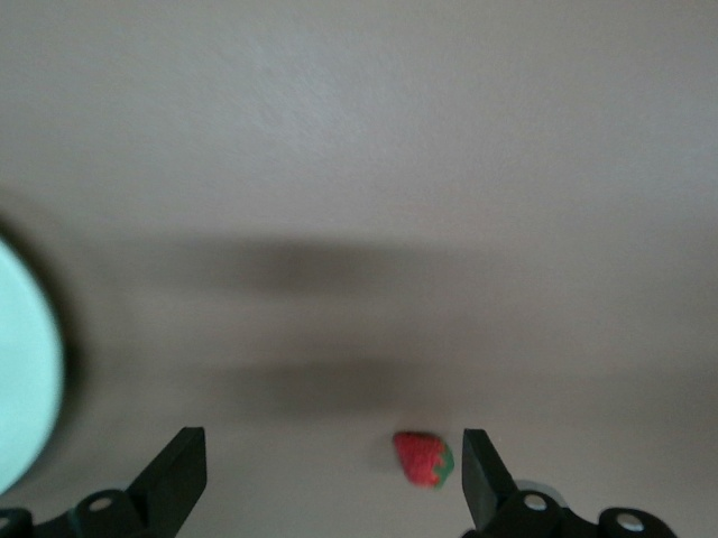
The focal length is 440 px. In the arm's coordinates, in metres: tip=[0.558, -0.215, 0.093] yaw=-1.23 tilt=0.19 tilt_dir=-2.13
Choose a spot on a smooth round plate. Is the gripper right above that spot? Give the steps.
Smooth round plate: pixel (30, 344)
Spot straight below the gripper: (325, 338)
Gap right in the image ≈ -0.159 m
Gap up in the image ≈ 0.011 m
Image right, in the arm's axes = (cos(yaw), sin(yaw)) = (cos(-1.23), sin(-1.23)) = (0.334, -0.942)
Image up, in the arm's axes = (-sin(yaw), cos(yaw)) = (0.942, 0.334)
Move = gap right × image right + gap up × image up = -0.159 × (0.334, -0.942) + 0.011 × (0.942, 0.334) = (-0.043, 0.153) m
Goal = tip + move = (0.558, -0.215) + (-0.043, 0.153) = (0.515, -0.062) m
Distance to move = √((-0.043)² + 0.153²) = 0.159 m
Lined up (within 0.02 m)? 0.159 ≥ 0.02, so no
